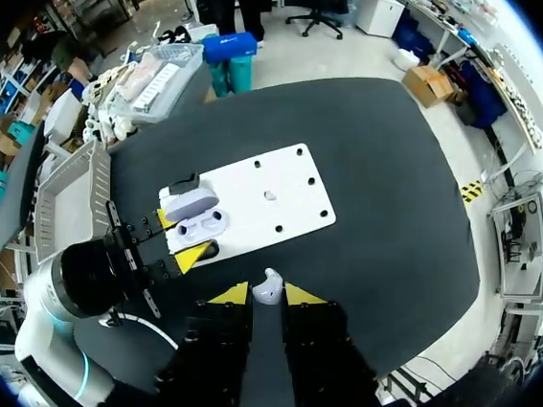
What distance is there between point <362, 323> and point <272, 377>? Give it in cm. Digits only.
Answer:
19.7
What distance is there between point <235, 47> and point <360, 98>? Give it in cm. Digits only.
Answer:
99.3
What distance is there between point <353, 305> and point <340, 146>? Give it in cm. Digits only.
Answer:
30.4
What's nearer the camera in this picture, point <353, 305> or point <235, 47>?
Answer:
point <353, 305>
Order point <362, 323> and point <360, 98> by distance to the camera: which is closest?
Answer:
point <362, 323>
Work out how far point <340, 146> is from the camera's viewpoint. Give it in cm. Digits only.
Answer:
37.8
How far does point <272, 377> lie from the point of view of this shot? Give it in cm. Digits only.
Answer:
27.2
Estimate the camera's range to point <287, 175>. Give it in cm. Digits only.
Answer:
35.4
